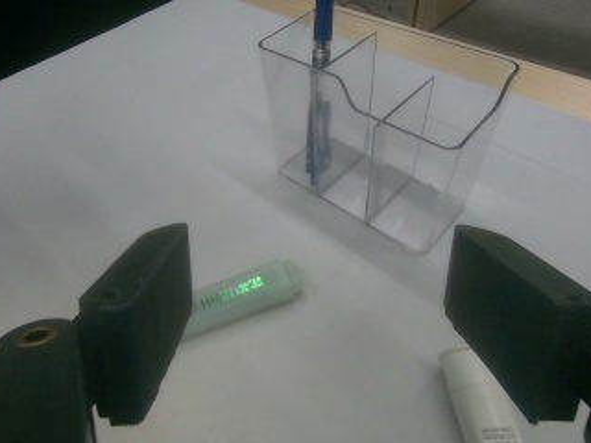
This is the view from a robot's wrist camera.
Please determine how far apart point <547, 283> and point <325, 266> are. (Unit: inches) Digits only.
7.2
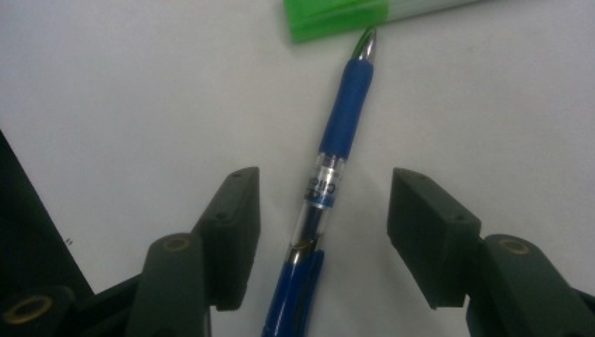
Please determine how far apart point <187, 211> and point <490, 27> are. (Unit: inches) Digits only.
5.8
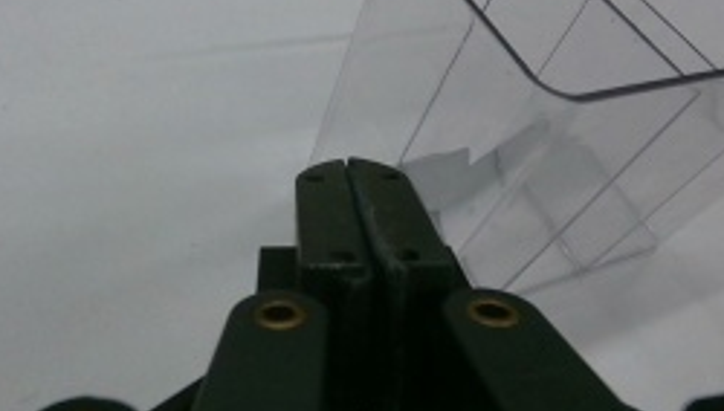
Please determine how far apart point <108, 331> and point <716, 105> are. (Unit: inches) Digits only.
6.2
